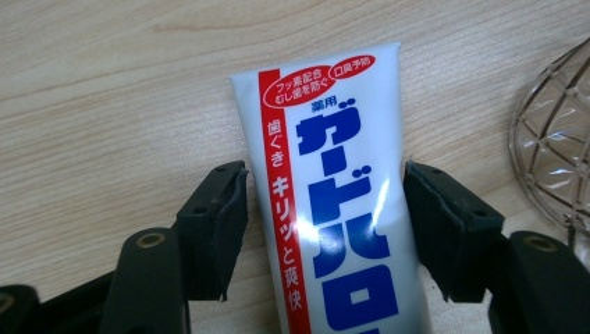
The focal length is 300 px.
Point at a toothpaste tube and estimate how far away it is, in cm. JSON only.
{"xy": [317, 106], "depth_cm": 9.5}
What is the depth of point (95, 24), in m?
0.129
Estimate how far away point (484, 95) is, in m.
0.113
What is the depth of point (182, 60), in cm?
12.4
